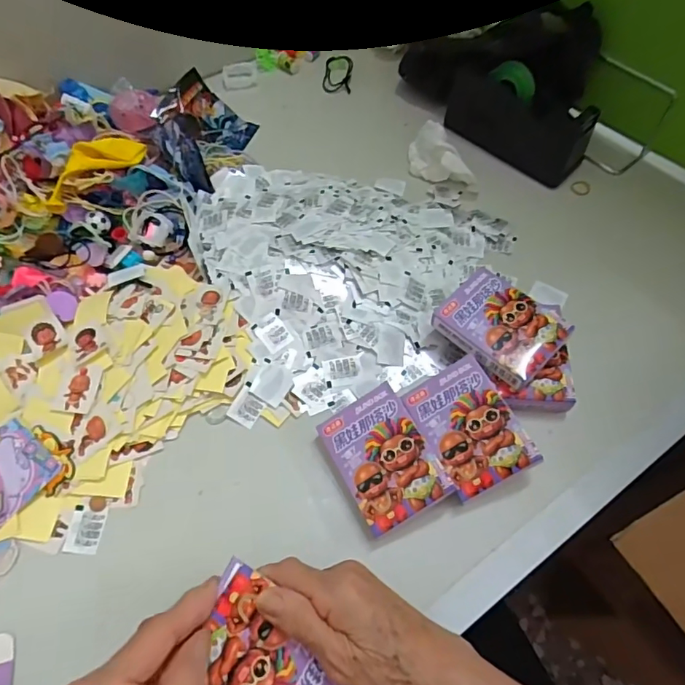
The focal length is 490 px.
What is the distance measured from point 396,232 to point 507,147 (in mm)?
174

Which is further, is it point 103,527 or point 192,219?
point 192,219

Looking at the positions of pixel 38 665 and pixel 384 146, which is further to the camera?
pixel 384 146

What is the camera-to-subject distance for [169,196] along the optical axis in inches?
19.07

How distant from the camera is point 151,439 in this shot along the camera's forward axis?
0.383 meters

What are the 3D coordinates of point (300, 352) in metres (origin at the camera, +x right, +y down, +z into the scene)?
(-0.036, 0.008, 0.421)

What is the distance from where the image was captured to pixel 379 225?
0.448 metres

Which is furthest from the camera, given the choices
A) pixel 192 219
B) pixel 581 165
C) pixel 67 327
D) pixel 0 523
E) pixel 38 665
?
pixel 581 165

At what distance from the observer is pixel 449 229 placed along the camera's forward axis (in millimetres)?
489

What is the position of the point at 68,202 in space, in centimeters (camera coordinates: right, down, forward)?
(-25.3, -12.9, 45.8)

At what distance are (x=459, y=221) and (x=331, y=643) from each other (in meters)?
0.381

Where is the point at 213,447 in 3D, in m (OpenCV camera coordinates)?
(-0.102, 0.083, 0.390)

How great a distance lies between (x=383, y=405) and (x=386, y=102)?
1.326 feet

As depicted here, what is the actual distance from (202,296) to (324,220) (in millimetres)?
128

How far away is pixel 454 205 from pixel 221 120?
0.278 metres

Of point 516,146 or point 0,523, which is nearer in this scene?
point 0,523

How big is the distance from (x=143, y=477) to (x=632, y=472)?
37.1cm

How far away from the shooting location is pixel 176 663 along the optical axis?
9.53 inches

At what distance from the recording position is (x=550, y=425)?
402 millimetres

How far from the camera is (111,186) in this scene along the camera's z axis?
0.465 metres

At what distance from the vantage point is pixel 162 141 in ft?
1.624

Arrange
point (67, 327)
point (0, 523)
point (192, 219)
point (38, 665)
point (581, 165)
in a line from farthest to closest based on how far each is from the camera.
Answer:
point (581, 165)
point (192, 219)
point (67, 327)
point (0, 523)
point (38, 665)

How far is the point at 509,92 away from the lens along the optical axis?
1.657 feet
